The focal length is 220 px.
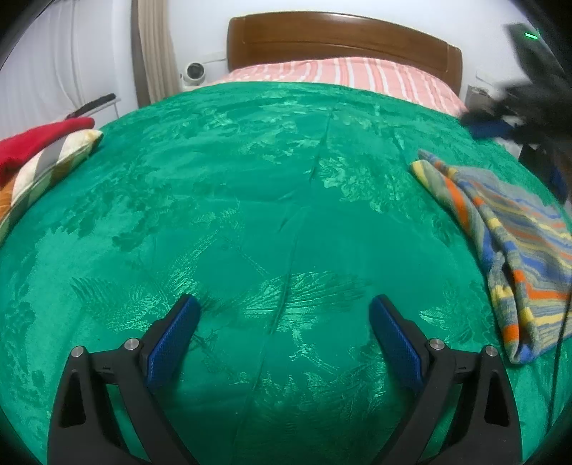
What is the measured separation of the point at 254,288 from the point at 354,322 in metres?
0.051

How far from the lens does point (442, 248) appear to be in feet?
0.419

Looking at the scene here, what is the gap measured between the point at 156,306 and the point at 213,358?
0.135ft

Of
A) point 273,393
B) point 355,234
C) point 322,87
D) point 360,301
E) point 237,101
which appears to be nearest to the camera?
point 273,393

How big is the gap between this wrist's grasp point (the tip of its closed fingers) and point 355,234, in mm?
59

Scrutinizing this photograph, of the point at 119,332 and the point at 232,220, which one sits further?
the point at 232,220

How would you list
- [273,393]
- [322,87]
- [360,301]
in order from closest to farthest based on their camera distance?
[273,393], [360,301], [322,87]

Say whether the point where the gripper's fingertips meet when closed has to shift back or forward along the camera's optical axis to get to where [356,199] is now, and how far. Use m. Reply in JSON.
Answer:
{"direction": "forward", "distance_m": 0.030}

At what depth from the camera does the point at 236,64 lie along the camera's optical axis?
1.413m

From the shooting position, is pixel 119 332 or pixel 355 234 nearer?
pixel 119 332

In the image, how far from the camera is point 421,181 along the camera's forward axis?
0.185 metres

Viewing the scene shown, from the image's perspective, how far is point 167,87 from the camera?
1.613 m

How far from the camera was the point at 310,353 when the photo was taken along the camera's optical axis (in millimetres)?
84

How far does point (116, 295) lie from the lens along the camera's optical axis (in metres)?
0.095

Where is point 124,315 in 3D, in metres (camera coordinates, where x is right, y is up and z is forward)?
(-0.082, -0.040, 0.088)

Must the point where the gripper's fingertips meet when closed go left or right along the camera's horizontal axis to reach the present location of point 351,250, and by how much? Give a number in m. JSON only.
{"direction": "right", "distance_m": 0.040}

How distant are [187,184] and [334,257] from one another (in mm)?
131

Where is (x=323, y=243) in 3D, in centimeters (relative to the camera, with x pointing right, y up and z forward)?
(2.3, -0.3, 12.8)

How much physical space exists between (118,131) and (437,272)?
573mm

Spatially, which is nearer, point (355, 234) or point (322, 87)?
point (355, 234)

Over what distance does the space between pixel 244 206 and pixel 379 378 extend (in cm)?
12.9

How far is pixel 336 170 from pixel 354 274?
11.3 cm

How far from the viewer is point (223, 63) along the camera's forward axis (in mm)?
1486

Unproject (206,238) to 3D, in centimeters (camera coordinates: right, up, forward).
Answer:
(-4.6, 0.0, 12.8)

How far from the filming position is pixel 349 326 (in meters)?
0.093

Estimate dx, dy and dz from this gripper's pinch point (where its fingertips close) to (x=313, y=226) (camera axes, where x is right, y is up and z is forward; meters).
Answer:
(0.019, 0.043, 0.007)

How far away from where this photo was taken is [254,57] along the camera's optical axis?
1329mm
